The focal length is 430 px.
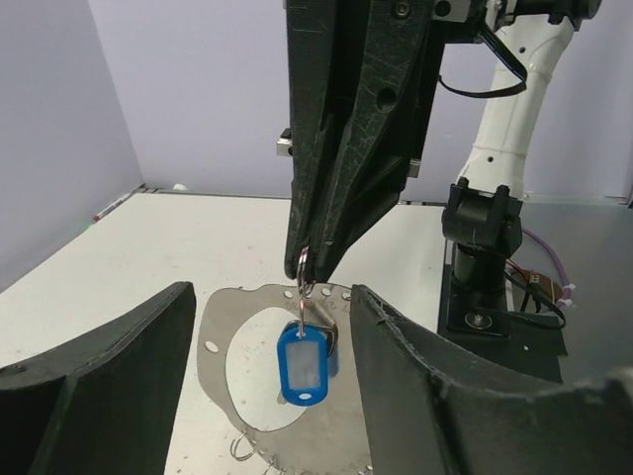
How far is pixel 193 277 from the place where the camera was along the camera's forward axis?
2.253 ft

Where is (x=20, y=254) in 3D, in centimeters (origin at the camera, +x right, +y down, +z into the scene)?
(-56.4, 3.3, 76.9)

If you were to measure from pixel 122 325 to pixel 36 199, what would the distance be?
2.811ft

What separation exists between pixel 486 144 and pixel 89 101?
2.655 ft

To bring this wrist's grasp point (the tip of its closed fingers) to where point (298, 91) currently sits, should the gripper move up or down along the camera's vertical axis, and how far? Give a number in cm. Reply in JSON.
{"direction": "up", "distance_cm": 8.1}

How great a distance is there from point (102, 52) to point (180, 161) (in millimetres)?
286

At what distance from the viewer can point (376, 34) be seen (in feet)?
0.56

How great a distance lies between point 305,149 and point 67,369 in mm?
134

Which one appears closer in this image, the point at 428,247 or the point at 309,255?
the point at 309,255

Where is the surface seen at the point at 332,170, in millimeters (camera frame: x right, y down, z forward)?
(7, -30, 191)

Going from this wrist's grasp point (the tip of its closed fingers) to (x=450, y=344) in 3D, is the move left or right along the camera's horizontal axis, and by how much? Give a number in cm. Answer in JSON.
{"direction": "right", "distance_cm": 4.5}

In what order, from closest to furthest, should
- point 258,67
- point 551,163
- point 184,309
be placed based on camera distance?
1. point 184,309
2. point 551,163
3. point 258,67

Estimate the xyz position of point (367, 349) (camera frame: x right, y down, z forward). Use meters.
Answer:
(0.013, 0.030, 0.116)

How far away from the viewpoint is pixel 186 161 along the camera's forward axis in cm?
101.0

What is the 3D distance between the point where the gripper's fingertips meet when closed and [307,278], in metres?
0.03

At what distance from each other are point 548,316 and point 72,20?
98.4 cm

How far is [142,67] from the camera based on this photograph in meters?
0.91

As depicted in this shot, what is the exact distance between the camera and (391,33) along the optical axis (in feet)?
0.56

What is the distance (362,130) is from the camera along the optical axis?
7.04 inches

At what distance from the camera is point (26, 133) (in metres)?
0.76

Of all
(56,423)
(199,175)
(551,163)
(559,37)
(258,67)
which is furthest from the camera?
(199,175)

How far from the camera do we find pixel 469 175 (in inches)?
20.18

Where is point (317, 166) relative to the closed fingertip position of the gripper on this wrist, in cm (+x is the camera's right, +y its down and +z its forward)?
(1.6, -4.9, 3.4)

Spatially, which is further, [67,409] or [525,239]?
[525,239]

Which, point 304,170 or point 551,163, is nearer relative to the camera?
point 304,170

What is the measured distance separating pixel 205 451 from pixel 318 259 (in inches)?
13.29

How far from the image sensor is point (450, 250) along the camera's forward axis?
68.3 centimetres
